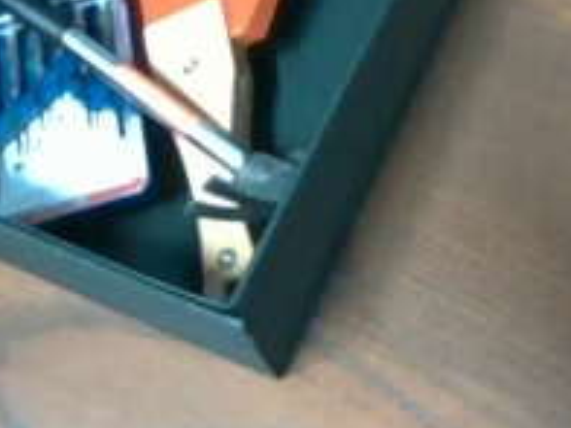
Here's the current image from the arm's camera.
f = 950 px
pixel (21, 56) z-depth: 15 in
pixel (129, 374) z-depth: 13 in
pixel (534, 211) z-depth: 14 in
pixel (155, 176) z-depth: 14 in
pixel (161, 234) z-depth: 14 in
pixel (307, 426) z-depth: 13 in
